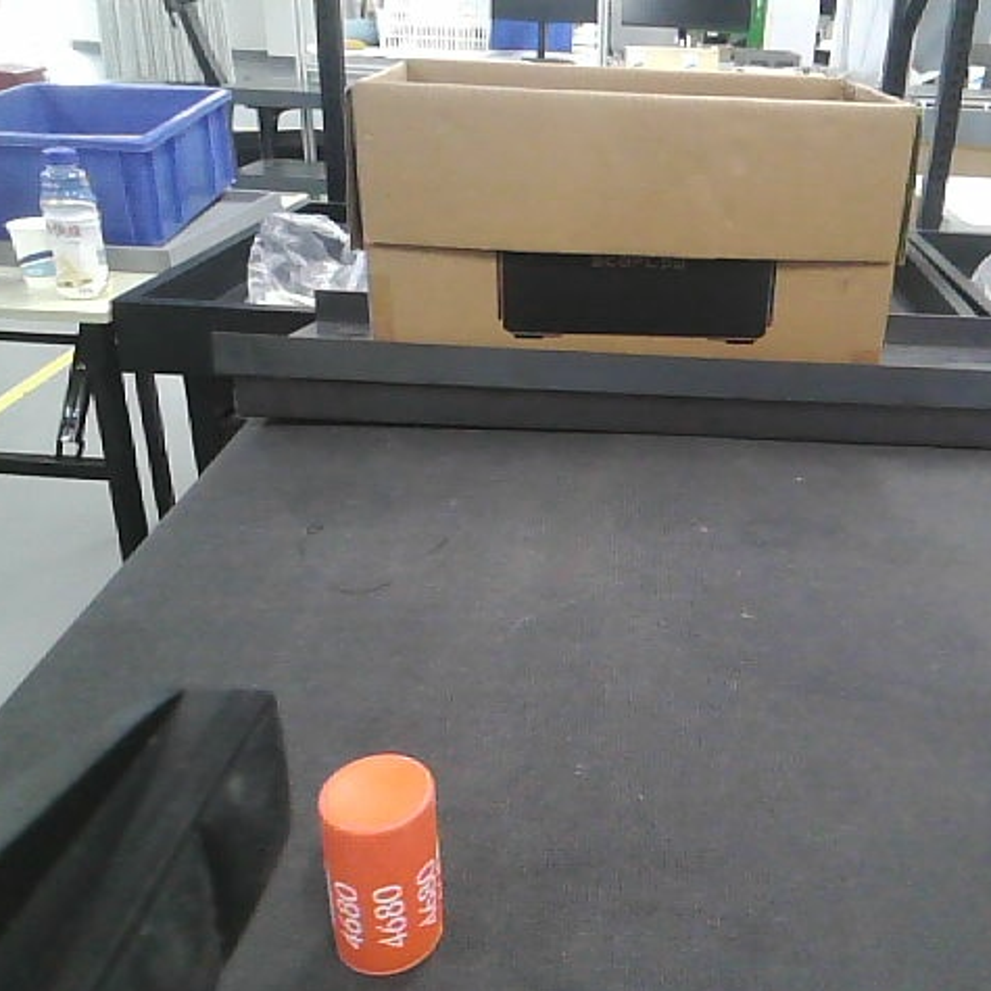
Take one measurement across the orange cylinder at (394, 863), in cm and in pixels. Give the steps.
True span ≈ 4.5 cm
Edge pixels: (324, 869), (441, 860)
Span in the image = √((441 − 324)² + (869 − 860)²) = 117 px
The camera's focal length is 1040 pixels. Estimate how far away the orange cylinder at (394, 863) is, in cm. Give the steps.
Depth = focal length × true span / span in the image = 1040 × 4.5 / 117 = 40.0 cm
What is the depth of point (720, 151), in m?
0.848
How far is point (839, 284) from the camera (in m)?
0.913
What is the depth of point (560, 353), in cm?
89.4
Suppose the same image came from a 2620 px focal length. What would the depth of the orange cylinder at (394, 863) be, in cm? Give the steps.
Depth = focal length × true span / span in the image = 2620 × 4.5 / 117 = 100.8 cm
